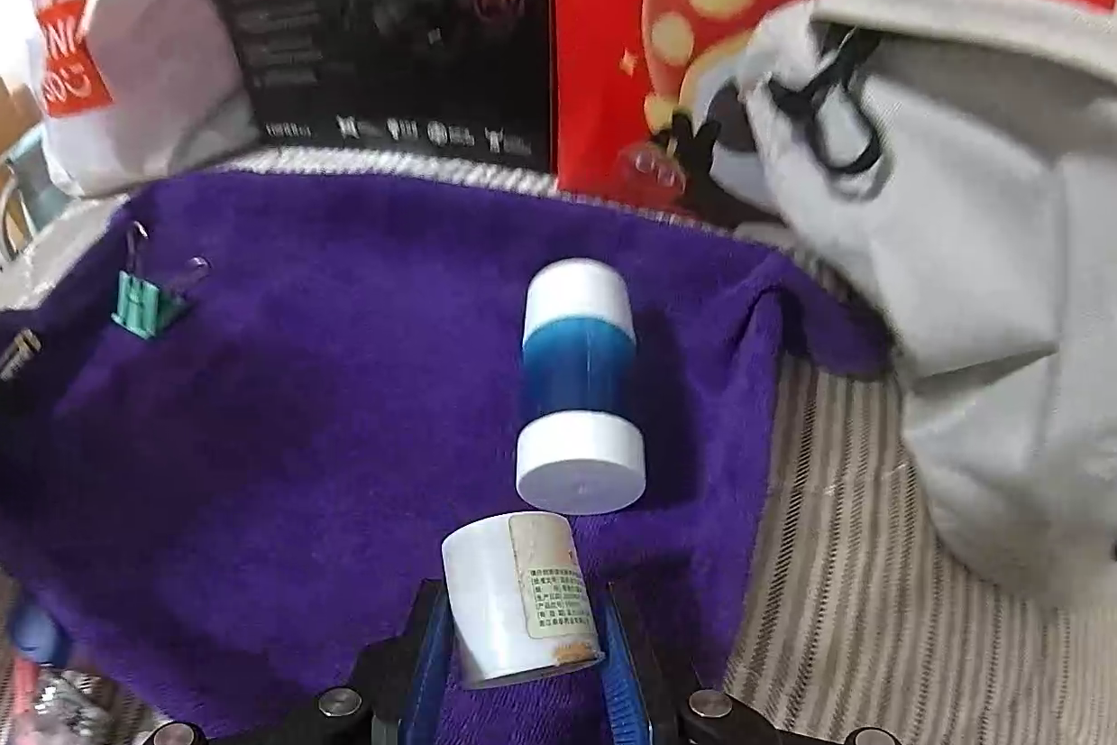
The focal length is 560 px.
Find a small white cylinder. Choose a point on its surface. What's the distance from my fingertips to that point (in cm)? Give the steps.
Where the fingertips would meet: pixel (530, 608), depth ≈ 12.9 cm
Small white cylinder: pixel (519, 610), depth ≈ 10.2 cm
Ahead = object depth − fingertip depth = 10.2 − 12.9 = -2.7 cm
Right of the fingertips ≈ -0.2 cm
Down from the fingertips ≈ -0.7 cm
Straight-line distance = √(ahead² + right² + down²) = √((-2.7)² + (-0.2)² + (-0.7)²) = 2.8 cm
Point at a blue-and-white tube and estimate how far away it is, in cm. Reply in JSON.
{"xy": [580, 384], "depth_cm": 15.0}
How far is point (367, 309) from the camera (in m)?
0.215
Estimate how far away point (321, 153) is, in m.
0.299
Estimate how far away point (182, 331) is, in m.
0.218
